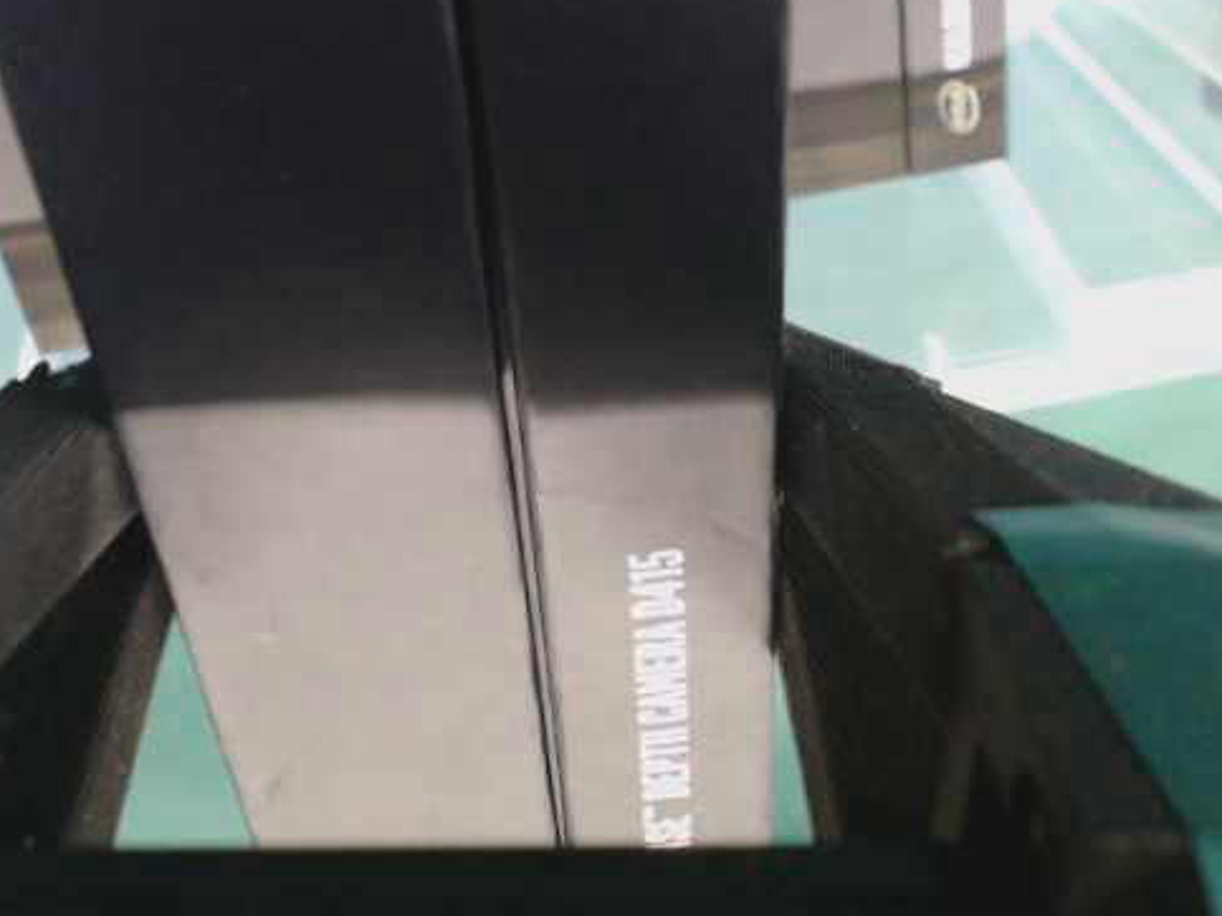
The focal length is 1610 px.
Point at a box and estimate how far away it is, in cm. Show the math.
Location: (431, 335)
Edge pixels: (67, 273), (783, 273)
Span in pixels = 783 - 67 = 716 px
Physical span ≈ 5.2 cm
Distance = focal length · physical span / span in pixels = 1610 · 5.2 / 716 = 11.7 cm
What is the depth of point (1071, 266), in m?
0.32
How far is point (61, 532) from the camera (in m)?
0.11
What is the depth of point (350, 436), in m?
0.13
